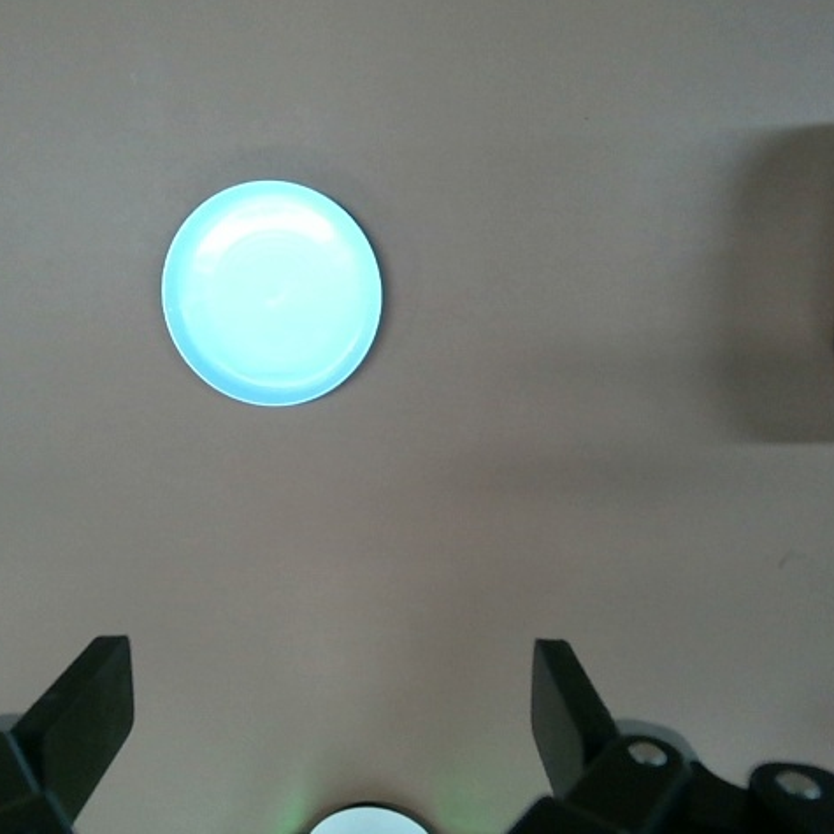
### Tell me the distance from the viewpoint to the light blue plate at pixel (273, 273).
I'd estimate 576 millimeters.

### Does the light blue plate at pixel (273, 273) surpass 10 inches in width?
No.

